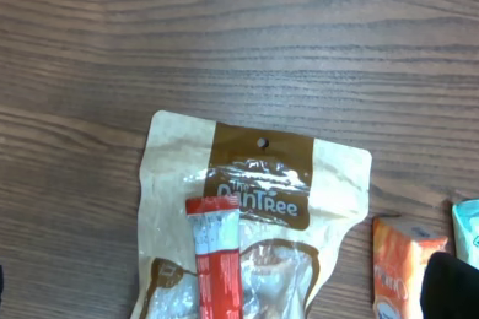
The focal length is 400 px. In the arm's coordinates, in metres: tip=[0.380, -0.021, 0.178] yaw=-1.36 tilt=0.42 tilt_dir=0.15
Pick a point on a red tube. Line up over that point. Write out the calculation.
Red tube: at (211, 211)
Spot straight below the gripper: (198, 176)
Gap right in the picture: about 0.008 m
Gap up in the picture: about -0.020 m
Picture right, in the arm's axes = (cos(yaw), sin(yaw)) = (cos(-1.36), sin(-1.36)) = (0.209, -0.978)
Picture up, in the arm's axes = (-sin(yaw), cos(yaw)) = (0.978, 0.209)
Move = gap right * picture right + gap up * picture up = 0.008 * (0.209, -0.978) + (-0.020) * (0.978, 0.209) = (-0.018, -0.012) m
Goal = tip + move = (0.380, -0.021) + (-0.018, -0.012) = (0.362, -0.033) m
Length of the move = sqrt((-0.018)^2 + (-0.012)^2) = 0.022 m
Lined up before the move (within 0.02 m)? 0.022 >= 0.02, so no
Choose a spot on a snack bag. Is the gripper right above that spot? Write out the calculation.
Snack bag: at (296, 177)
Spot straight below the gripper: (198, 176)
Gap right in the picture: about 0.065 m
Gap up in the picture: about -0.001 m
Picture right, in the arm's axes = (cos(yaw), sin(yaw)) = (cos(-1.36), sin(-1.36)) = (0.209, -0.978)
Picture up, in the arm's axes = (-sin(yaw), cos(yaw)) = (0.978, 0.209)
Move = gap right * picture right + gap up * picture up = 0.065 * (0.209, -0.978) + (-0.001) * (0.978, 0.209) = (0.013, -0.064) m
Goal = tip + move = (0.380, -0.021) + (0.013, -0.064) = (0.393, -0.085) m
Length of the move = sqrt(0.013^2 + (-0.064)^2) = 0.065 m
Lined up (within 0.02 m)? 0.065 >= 0.02, so no
